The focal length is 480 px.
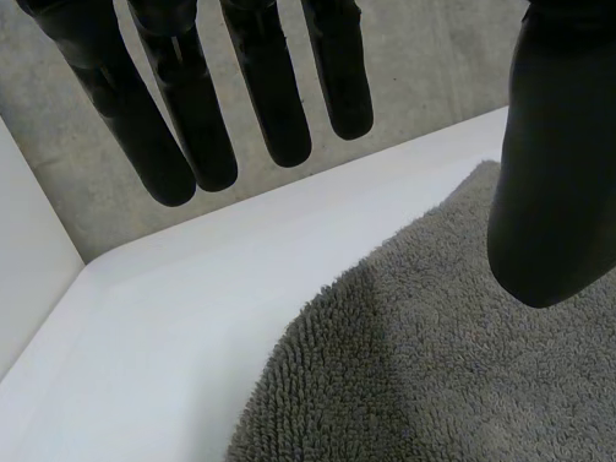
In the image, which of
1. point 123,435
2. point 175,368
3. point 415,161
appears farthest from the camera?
point 415,161

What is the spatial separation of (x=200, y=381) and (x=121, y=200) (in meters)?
0.423

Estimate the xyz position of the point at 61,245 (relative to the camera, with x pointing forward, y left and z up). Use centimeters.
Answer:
(61.9, 31.3, -1.9)

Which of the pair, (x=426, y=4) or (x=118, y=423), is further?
(x=426, y=4)

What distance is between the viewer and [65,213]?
65.4 centimetres

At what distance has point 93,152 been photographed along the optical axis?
0.633 metres

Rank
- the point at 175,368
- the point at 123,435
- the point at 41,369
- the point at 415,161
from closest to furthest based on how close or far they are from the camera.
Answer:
the point at 123,435 < the point at 175,368 < the point at 41,369 < the point at 415,161

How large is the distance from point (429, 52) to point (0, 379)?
61.1 cm

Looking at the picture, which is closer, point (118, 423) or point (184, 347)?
point (118, 423)

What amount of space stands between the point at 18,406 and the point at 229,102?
41.9cm

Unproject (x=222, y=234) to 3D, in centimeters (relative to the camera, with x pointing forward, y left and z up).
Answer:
(55.9, 9.8, -0.4)

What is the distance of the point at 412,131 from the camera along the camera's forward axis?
68.0cm

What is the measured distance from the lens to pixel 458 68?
0.659 m

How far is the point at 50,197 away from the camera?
644 mm

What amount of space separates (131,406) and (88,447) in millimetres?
32

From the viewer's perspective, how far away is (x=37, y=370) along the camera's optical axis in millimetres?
405

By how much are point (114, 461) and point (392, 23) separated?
58.2 cm

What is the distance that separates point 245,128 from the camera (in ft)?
2.124

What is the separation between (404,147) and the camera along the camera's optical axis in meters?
0.655

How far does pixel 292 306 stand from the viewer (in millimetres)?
346

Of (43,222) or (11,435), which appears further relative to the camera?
(43,222)

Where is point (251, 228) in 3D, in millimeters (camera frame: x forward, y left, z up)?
(546, 63, 3)

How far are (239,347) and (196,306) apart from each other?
0.307 feet
